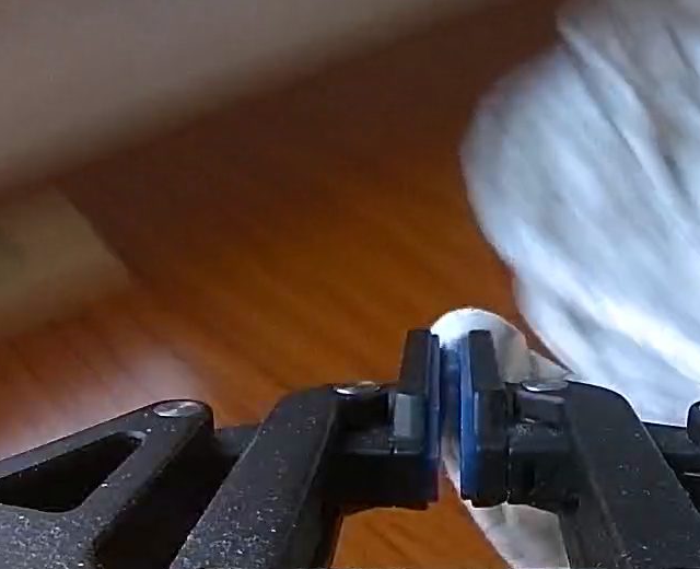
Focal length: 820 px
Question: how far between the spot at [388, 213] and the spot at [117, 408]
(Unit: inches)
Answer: 5.2 in

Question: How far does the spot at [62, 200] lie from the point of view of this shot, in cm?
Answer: 31.9 cm

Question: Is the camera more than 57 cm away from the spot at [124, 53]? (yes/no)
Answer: no

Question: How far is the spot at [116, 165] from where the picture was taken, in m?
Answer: 0.340 m

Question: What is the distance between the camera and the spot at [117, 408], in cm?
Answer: 24.0 cm

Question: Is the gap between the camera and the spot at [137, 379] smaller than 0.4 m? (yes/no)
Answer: yes

